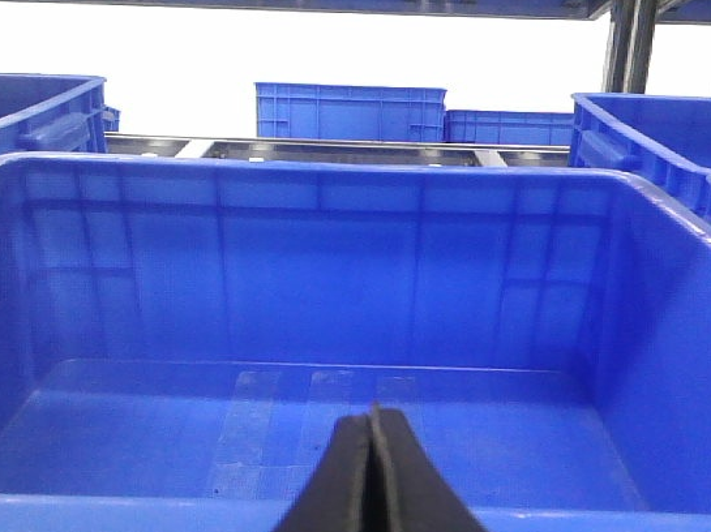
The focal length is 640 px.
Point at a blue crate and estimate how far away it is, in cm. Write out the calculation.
Pixel: (294, 111)
Opposite edges: (258, 109), (444, 116)
Size in pixels = √((444 - 258)² + (116 - 109)²) = 186 px
Real size ≈ 43.2 cm
Depth = focal length · real size / size in pixels = 640 · 43.2 / 186 = 148.6 cm
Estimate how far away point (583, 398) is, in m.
0.480
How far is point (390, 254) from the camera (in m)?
0.453
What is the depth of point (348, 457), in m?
0.094
